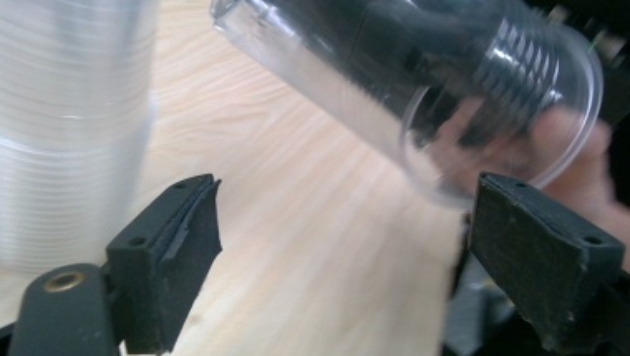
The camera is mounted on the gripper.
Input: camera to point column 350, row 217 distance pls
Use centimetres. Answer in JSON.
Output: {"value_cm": 32.7}
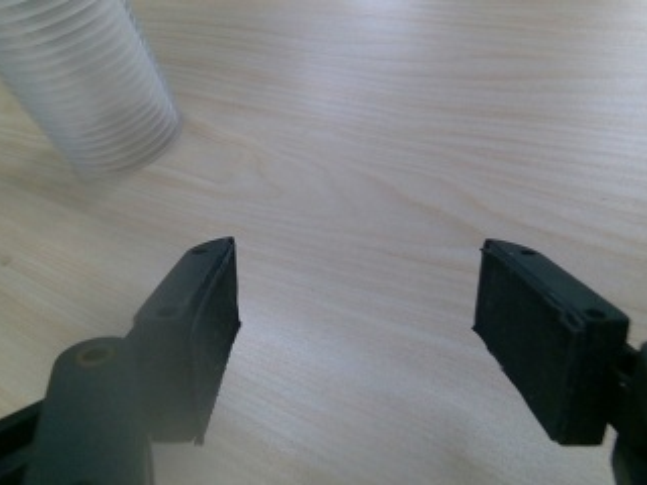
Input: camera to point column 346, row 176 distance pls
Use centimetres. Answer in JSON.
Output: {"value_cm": 21.2}
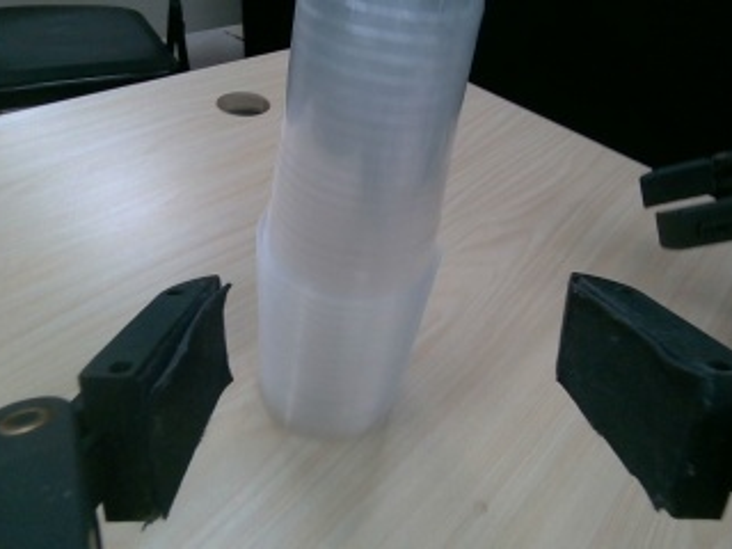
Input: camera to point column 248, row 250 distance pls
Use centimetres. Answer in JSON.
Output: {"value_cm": 31.9}
